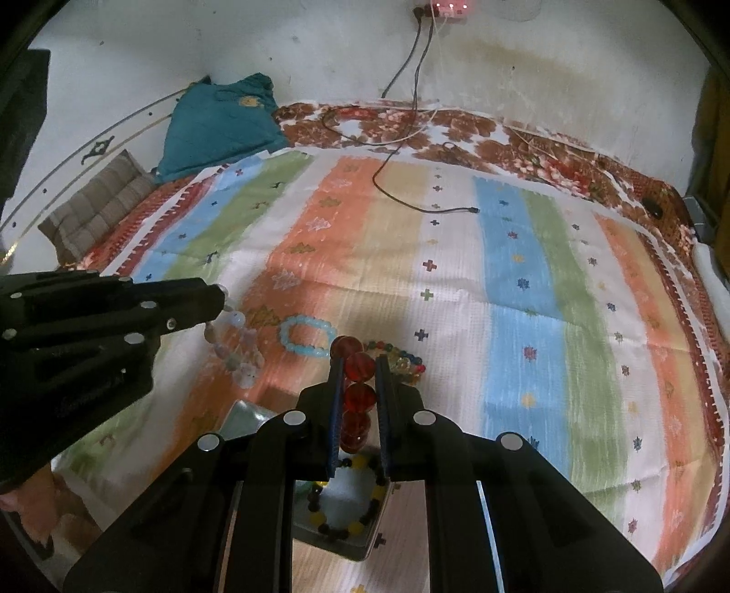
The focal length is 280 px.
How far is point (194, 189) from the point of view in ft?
1.836

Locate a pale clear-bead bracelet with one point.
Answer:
(237, 354)

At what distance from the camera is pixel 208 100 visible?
70.4 cm

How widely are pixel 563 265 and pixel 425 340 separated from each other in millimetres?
300

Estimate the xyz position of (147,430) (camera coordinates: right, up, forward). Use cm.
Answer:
(-24.8, -15.1, 22.1)

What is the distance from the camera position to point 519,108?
0.663m

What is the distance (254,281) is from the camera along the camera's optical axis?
1.208 ft

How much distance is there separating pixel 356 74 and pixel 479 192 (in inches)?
25.75

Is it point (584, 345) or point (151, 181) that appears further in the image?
point (151, 181)

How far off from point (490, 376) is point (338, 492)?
197 millimetres

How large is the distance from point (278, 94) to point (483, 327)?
1.110m

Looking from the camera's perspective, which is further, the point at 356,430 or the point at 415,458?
the point at 356,430

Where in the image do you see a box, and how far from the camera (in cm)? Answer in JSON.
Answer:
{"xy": [342, 538], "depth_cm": 17.8}

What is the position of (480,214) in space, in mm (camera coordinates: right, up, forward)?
(214, 154, 469)

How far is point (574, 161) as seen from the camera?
608 millimetres

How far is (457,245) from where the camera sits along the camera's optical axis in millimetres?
413

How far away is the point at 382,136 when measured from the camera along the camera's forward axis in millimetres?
689

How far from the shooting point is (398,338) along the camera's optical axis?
317 mm

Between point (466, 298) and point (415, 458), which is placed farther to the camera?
point (466, 298)
